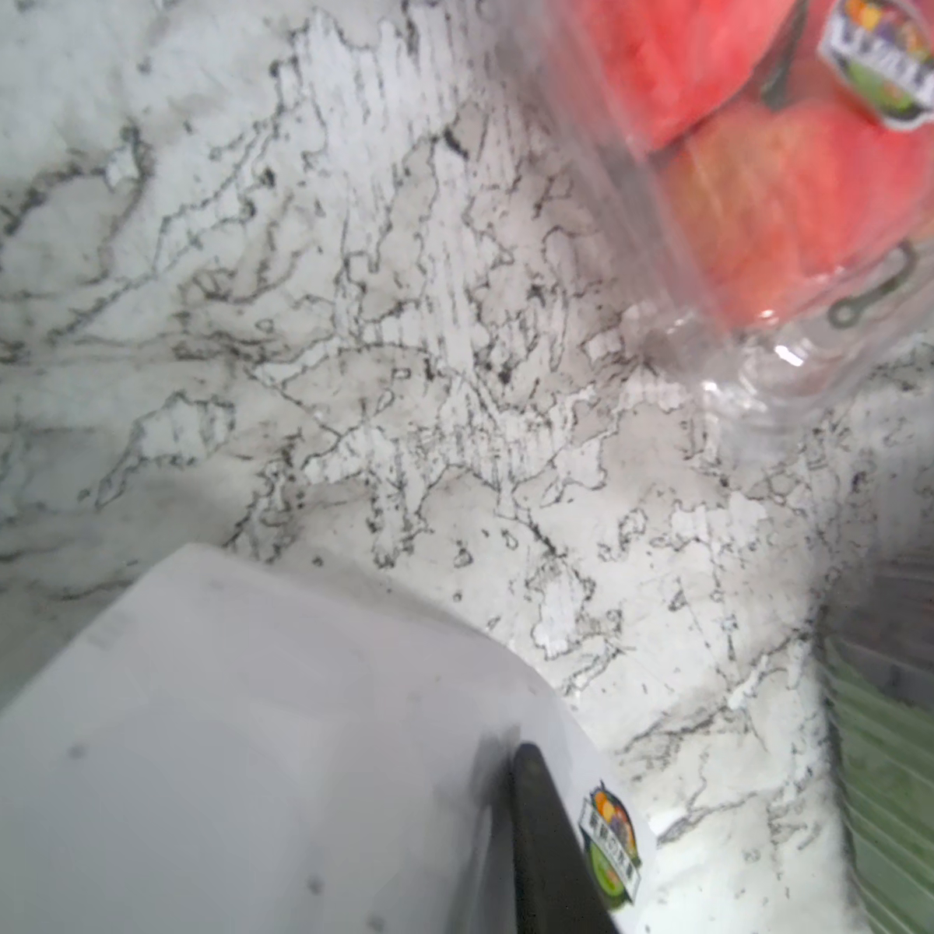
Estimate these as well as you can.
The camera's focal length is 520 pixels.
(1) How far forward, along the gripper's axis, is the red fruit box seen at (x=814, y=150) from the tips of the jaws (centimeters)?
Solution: 2.9 centimeters.
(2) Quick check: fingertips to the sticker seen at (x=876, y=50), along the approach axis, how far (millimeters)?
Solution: 35 millimeters.
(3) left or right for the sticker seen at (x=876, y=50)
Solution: Right.
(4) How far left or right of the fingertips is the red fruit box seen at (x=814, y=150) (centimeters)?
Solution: Right 5.3 centimeters.
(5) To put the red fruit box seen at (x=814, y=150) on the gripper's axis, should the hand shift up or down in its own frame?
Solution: Up.
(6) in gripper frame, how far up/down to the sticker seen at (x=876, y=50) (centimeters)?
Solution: Up 10.6 centimeters.
